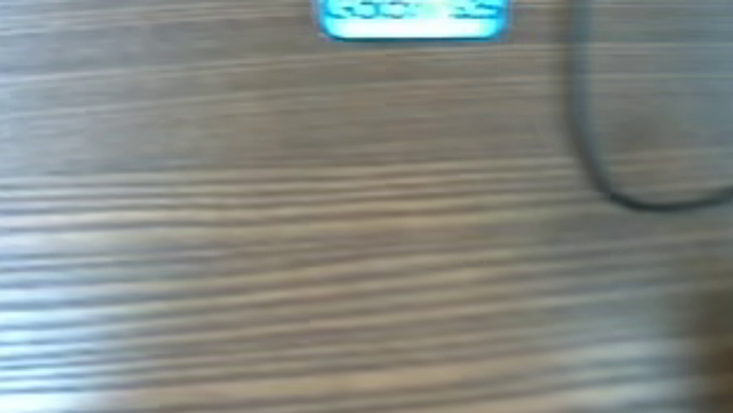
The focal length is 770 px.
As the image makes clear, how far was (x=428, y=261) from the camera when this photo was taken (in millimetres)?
327

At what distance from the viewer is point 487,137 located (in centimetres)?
31.3

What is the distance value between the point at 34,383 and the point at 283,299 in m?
0.106

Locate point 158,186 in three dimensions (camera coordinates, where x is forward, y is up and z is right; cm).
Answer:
(30.7, 0.7, -7.9)

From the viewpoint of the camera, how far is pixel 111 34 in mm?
289

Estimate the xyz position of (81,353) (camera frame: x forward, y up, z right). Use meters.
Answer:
(0.325, -0.061, -0.115)

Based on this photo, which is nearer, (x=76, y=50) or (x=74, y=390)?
(x=76, y=50)

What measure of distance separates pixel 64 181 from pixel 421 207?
5.42 inches

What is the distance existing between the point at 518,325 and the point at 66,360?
7.53 inches

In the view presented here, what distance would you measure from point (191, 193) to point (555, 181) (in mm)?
149

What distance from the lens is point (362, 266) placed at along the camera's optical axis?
0.325 m

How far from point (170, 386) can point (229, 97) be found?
0.127 m

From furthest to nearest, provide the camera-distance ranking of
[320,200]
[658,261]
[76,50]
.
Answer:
[658,261] > [320,200] > [76,50]

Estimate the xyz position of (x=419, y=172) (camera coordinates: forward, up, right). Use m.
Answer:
(0.315, 0.014, 0.023)

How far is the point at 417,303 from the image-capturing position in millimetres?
332

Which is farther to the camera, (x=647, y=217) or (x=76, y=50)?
(x=647, y=217)

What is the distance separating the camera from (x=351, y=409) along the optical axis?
13.58 inches

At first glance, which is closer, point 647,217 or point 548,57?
point 548,57

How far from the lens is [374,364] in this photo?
13.37 inches

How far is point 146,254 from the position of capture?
1.033 feet

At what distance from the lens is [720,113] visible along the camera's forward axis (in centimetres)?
31.9

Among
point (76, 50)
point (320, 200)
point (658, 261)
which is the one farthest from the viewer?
point (658, 261)
